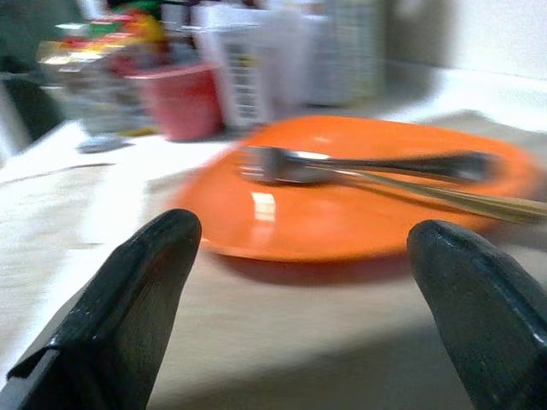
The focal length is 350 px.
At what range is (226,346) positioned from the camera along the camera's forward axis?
142mm

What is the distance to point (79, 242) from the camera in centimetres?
24.3

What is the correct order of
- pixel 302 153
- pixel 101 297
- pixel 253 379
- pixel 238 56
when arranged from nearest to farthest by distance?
pixel 101 297 < pixel 253 379 < pixel 302 153 < pixel 238 56

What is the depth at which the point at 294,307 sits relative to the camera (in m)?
0.15

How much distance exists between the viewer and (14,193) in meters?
0.36

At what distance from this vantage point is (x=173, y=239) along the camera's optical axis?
85 mm

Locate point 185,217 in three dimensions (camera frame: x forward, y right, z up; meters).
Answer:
(0.096, -0.026, -0.004)

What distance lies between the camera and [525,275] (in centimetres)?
6.6

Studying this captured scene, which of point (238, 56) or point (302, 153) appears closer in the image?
point (302, 153)

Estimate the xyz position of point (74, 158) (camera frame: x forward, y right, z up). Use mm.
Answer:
(440, -260, 59)

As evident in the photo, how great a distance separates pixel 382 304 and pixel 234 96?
30.0 cm

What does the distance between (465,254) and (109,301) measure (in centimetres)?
7.3

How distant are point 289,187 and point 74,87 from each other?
15.23 inches

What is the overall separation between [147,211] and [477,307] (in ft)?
0.80

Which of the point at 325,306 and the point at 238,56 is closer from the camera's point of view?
the point at 325,306

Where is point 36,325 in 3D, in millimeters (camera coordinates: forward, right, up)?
(172, -122, -61)

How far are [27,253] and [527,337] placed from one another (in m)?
0.28

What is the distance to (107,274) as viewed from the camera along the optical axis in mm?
67

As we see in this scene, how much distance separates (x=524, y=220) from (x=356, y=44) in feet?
1.10

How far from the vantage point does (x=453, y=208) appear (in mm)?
177

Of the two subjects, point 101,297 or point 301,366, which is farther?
point 301,366

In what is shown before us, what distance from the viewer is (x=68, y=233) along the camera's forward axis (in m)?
0.26

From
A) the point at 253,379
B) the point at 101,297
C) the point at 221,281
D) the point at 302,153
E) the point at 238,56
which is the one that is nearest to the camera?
the point at 101,297
